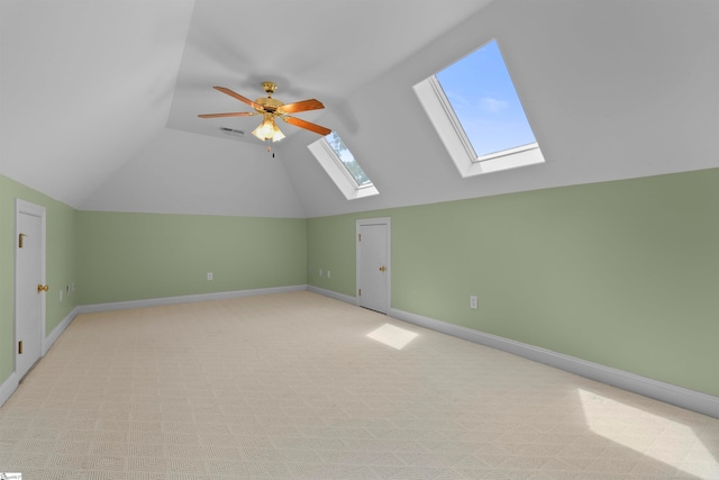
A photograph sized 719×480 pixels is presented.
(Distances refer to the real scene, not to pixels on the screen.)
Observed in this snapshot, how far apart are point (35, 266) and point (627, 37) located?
17.1 ft

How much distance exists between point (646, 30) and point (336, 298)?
5.67 meters

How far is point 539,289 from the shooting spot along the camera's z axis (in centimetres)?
329

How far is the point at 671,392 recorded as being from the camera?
96.8 inches

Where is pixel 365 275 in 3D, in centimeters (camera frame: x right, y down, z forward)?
(11, 63, 577)

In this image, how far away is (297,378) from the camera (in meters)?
2.91

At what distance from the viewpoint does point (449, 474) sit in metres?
1.72

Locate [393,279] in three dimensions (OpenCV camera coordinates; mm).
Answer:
(539, 618, 5160)

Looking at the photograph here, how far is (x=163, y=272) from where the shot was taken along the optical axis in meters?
5.99

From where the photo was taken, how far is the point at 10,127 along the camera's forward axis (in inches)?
79.2

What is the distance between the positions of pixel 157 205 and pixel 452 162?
5.10 meters

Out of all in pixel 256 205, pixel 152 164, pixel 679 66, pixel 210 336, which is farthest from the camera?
pixel 256 205

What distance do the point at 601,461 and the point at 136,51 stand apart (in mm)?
3935

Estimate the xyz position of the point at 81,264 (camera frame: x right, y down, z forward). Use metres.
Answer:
(-4.48, 0.40, 5.29)

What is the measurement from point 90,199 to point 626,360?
7.19 metres

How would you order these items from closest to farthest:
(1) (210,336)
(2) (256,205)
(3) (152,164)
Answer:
1. (1) (210,336)
2. (3) (152,164)
3. (2) (256,205)

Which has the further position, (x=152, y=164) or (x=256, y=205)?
(x=256, y=205)

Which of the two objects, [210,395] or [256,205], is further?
[256,205]

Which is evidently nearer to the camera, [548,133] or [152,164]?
[548,133]

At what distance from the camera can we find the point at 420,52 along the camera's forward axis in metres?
2.96

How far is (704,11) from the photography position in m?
1.76

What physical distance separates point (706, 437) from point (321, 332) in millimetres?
3510

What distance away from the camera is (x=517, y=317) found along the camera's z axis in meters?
3.48
